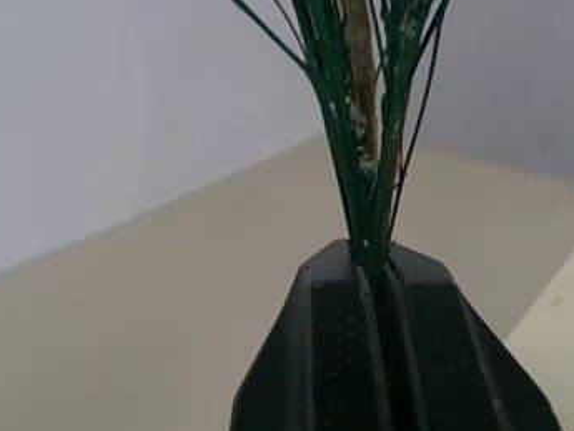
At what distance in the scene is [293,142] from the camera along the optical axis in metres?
0.77

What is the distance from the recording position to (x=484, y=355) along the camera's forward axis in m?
0.07

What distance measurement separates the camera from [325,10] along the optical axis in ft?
0.30

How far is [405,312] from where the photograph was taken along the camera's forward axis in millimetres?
74

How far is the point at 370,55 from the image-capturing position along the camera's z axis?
0.09m

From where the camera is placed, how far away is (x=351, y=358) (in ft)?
0.23

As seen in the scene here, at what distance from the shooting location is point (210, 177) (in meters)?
0.67
